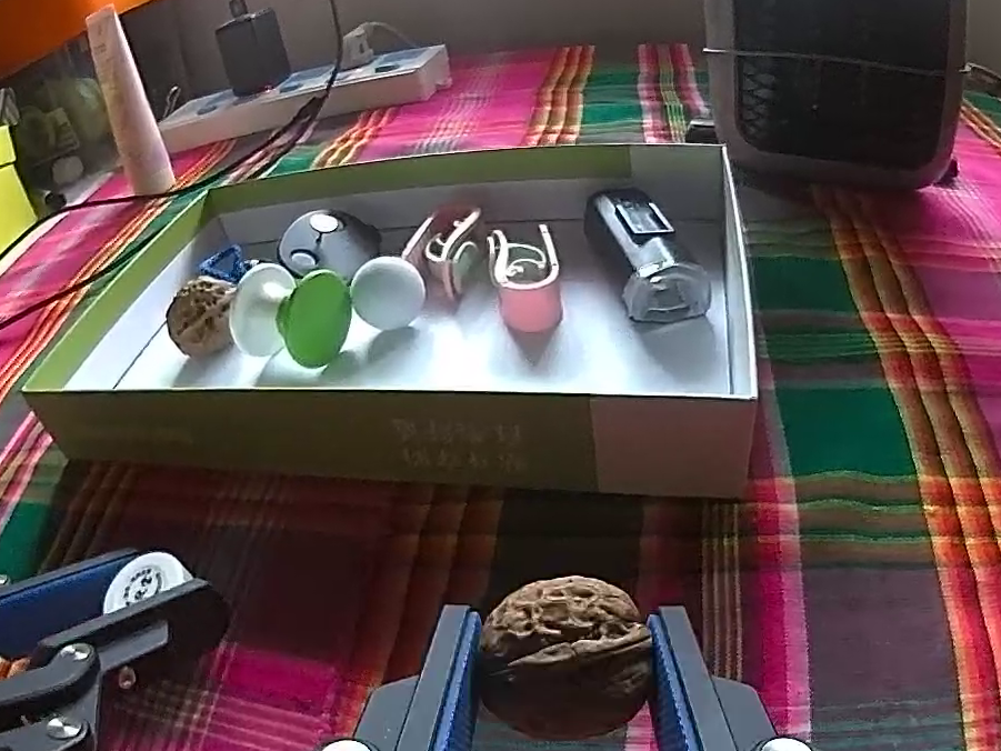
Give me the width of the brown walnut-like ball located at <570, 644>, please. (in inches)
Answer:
1.1 in.
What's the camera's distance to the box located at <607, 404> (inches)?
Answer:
6.0 in.
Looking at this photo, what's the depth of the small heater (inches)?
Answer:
8.7 in.
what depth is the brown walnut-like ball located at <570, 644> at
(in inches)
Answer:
4.1 in.
